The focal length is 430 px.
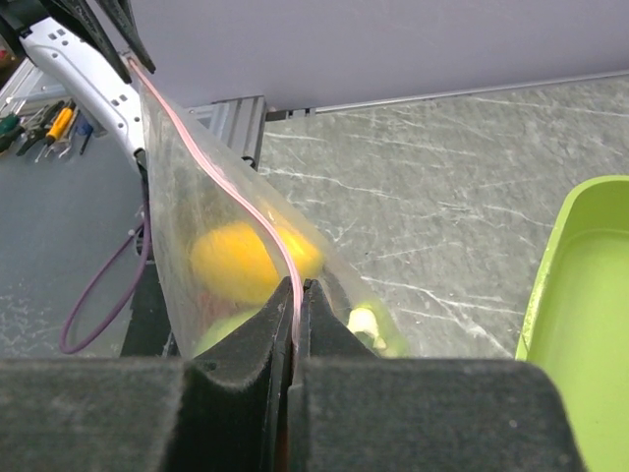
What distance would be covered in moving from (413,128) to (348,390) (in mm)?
653

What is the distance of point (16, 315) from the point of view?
542mm

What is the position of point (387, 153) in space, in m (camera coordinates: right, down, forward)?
(0.106, -0.119, 0.617)

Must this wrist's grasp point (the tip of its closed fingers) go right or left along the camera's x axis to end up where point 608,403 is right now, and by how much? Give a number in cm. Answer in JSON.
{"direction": "right", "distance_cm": 26.4}

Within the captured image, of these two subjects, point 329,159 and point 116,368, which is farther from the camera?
point 329,159

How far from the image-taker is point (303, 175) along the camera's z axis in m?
0.62

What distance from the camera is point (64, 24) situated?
0.47 metres

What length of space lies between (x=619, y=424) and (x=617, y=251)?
0.19 meters

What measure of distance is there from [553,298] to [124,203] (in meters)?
0.58

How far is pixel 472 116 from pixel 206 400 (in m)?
0.68

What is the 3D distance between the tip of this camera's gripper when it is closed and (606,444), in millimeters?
357

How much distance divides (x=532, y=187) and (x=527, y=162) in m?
0.04

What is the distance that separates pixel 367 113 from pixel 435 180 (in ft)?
0.60

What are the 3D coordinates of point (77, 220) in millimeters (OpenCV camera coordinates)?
(-352, -23, 632)

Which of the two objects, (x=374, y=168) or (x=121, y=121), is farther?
(x=374, y=168)

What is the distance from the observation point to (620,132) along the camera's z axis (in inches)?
22.41

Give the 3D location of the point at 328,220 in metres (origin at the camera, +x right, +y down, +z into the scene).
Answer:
(0.019, -0.020, 0.558)

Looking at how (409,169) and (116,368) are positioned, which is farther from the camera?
(409,169)

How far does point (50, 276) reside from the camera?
1.877 feet

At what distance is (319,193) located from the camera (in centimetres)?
59.1

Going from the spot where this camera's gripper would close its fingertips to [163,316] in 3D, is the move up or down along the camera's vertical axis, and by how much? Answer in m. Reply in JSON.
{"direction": "down", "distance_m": 0.076}

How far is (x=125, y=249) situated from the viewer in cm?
58.0

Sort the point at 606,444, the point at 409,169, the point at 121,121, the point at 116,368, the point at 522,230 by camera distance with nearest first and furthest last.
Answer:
the point at 116,368 < the point at 606,444 < the point at 121,121 < the point at 522,230 < the point at 409,169

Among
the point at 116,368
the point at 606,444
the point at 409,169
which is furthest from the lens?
the point at 409,169

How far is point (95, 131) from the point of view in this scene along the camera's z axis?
2.507ft

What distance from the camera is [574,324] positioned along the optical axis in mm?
416

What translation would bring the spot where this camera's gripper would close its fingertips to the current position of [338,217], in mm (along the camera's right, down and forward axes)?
(36, -42, 408)
